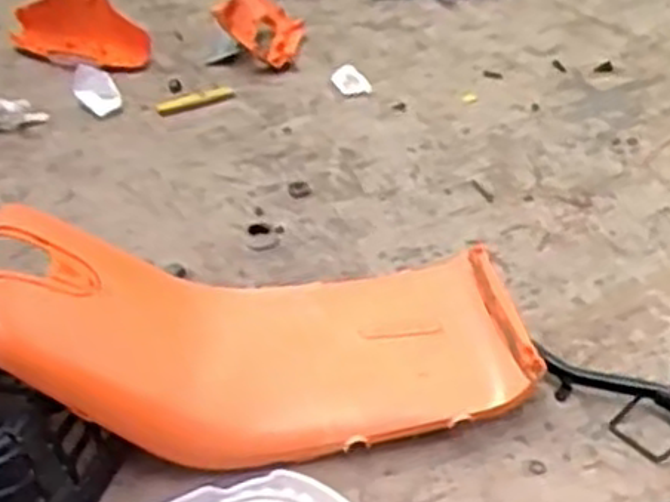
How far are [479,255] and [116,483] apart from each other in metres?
0.526

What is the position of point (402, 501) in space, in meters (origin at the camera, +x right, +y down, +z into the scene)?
(0.073, 0.270, 1.086)

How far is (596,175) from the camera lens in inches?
62.62

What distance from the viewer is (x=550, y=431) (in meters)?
1.174

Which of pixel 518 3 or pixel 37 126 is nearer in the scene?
pixel 37 126

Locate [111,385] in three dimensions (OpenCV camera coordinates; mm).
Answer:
(-233, 141, 1061)

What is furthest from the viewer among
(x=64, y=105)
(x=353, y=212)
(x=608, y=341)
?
(x=64, y=105)

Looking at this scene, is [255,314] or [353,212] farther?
[353,212]

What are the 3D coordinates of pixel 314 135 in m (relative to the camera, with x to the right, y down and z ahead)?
(-0.031, -0.181, 1.602)

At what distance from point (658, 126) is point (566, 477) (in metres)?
0.789

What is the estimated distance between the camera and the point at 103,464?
1.063m

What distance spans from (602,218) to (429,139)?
0.307 m

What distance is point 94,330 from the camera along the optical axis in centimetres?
106.3

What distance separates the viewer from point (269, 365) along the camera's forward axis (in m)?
1.121

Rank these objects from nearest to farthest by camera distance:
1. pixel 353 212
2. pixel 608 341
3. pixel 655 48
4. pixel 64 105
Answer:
pixel 608 341 < pixel 353 212 < pixel 64 105 < pixel 655 48

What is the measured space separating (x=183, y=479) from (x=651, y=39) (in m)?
1.269

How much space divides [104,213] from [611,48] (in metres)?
0.981

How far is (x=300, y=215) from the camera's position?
1.453 meters

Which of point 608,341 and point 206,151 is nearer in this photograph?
point 608,341

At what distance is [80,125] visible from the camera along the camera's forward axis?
1597 millimetres

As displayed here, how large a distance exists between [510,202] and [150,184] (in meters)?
0.533

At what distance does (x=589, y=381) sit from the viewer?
4.024 feet

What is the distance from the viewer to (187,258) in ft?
4.522
